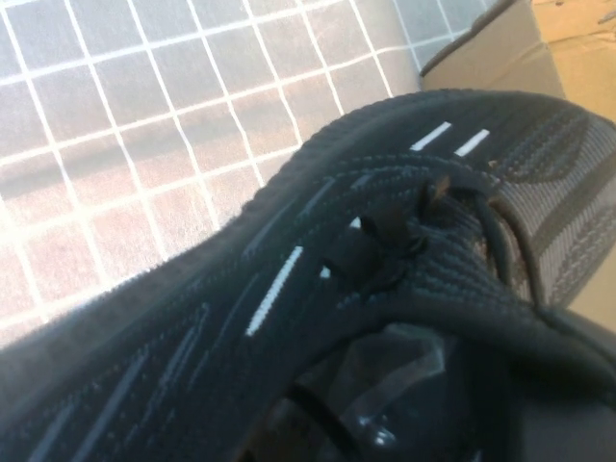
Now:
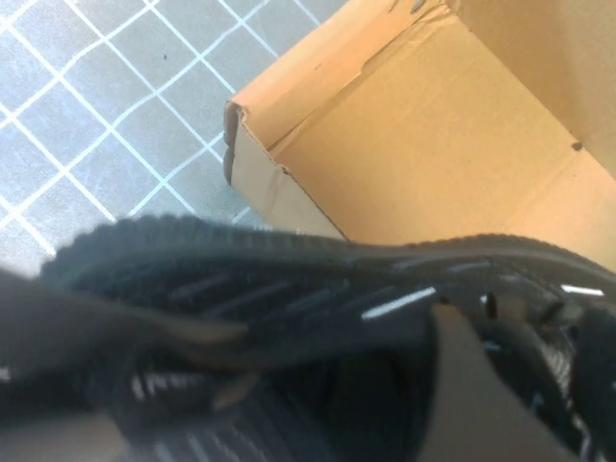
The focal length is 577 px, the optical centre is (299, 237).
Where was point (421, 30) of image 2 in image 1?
[598, 41]
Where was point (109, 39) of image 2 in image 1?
out of view
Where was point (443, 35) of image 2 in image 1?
[612, 53]
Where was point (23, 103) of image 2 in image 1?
out of view
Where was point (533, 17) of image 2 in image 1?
out of view
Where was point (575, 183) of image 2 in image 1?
out of view
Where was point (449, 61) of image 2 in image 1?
[610, 73]
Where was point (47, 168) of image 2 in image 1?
[290, 3]
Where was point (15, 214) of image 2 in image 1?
[254, 24]
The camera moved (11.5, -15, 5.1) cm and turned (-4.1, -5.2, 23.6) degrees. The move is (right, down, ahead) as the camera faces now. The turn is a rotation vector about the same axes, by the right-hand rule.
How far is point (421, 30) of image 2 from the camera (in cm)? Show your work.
In image 1: (598, 41)
Lens distortion: small
Without the rotation = (598, 41) rotated by (4.1, 5.2, -23.6) degrees = (555, -140)
Parallax in y = -140 - 30 = -170 px
Pixels from centre = -140 - 237 = -377 px
Depth = (focal length · move down - pixels from centre · move ahead) / parallax = (577 · (-15) - (-377) · 5.1) / (-170) = (-8655 - (-1922.7)) / (-170) = -6732.3 / (-170) = 39.6 cm
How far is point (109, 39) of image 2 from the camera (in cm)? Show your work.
In image 1: out of view, so can't triangulate
Depth by eye ≈ 38.8 cm
